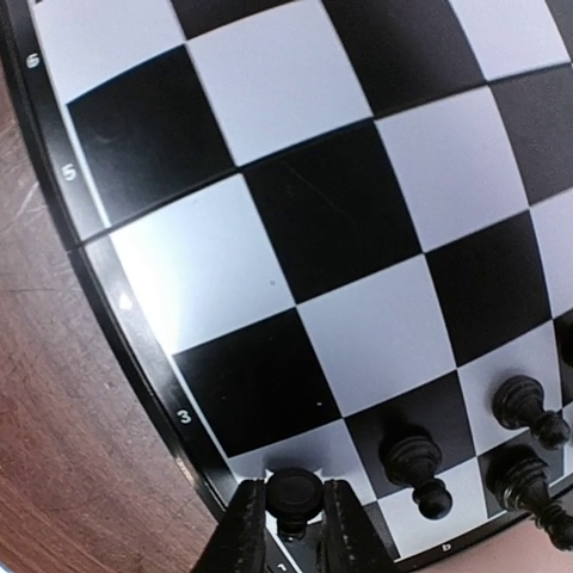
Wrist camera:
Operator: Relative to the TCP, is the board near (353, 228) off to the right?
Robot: Yes.
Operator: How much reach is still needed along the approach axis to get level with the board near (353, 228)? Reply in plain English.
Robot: The forward distance from the fingertips along the approach axis to the board near (353, 228) is 2.2 centimetres.
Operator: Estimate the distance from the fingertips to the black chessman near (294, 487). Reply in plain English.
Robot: The separation between the fingertips and the black chessman near (294, 487) measures 0.5 centimetres.
